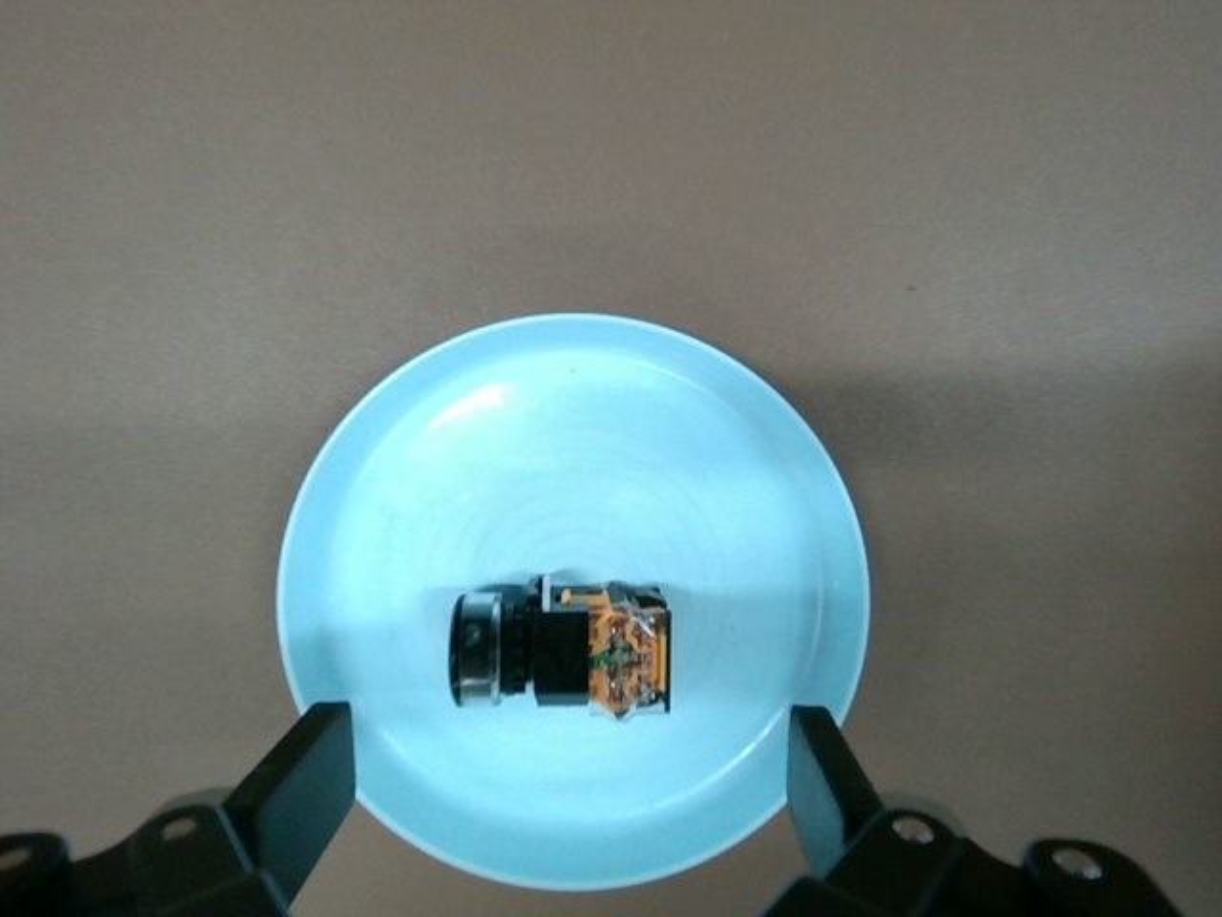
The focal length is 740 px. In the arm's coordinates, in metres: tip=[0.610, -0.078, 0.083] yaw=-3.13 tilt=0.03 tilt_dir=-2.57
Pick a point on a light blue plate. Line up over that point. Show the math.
Light blue plate: at (569, 447)
Going straight down, the gripper lands at: (577, 667)
Gap right in the image ≈ -0.002 m
Gap up in the image ≈ 0.063 m
Image right, in the arm's axes = (cos(yaw), sin(yaw)) = (cos(-3.13), sin(-3.13)) = (-1.000, -0.012)
Image up, in the arm's axes = (-sin(yaw), cos(yaw)) = (0.012, -1.000)
Move = gap right × image right + gap up × image up = -0.002 × (-1.000, -0.012) + 0.063 × (0.012, -1.000) = (0.003, -0.063) m
Goal = tip + move = (0.610, -0.078) + (0.003, -0.063) = (0.613, -0.141) m
Distance to move = √(0.003² + (-0.063)²) = 0.063 m
Lined up already (within 0.02 m)? 0.063 ≥ 0.02, so no
